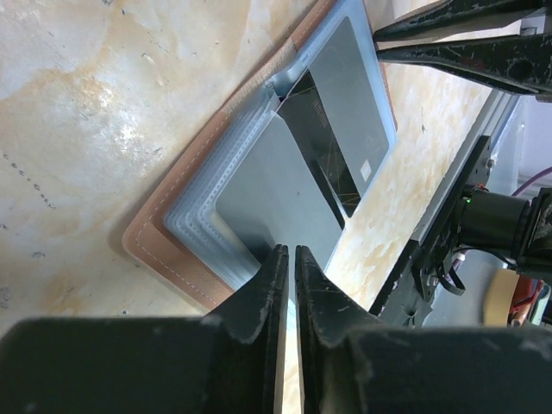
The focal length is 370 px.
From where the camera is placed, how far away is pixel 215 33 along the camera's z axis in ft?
0.416

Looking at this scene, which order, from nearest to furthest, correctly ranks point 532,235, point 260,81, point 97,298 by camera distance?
point 97,298
point 260,81
point 532,235

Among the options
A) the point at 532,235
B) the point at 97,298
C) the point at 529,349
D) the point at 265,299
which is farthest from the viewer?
the point at 532,235

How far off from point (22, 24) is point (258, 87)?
77 mm

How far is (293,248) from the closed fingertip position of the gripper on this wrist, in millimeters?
16

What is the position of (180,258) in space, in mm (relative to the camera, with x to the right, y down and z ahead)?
(-34, 19, 137)

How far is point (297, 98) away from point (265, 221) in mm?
50

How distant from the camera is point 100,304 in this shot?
0.120 m

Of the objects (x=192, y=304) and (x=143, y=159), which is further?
(x=192, y=304)

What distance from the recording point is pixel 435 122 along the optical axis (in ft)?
1.000

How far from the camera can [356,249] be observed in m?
0.249

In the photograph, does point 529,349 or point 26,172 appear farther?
point 26,172

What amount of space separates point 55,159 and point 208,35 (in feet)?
0.204

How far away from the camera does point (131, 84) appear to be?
11.0 cm

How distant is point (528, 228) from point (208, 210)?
33.1cm

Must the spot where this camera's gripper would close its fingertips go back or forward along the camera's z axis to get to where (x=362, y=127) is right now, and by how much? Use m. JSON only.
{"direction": "forward", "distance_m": 0.043}

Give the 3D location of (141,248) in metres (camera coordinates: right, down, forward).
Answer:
(-0.044, 0.014, 0.125)

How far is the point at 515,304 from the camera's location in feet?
2.153

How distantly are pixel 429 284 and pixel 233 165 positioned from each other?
30.3 centimetres

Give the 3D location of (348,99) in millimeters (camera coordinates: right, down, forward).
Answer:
(35, -51, 177)

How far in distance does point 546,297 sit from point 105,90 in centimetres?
85.2

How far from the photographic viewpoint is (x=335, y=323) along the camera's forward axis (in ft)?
0.251

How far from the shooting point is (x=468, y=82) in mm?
344

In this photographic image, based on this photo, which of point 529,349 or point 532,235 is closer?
point 529,349

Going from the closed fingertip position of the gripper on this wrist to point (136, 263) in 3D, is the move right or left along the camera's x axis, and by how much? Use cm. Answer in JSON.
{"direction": "left", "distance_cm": 5.2}

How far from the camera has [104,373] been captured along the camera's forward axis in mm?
32

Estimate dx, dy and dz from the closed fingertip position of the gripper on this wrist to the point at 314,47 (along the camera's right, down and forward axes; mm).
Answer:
(10, -85, 3)
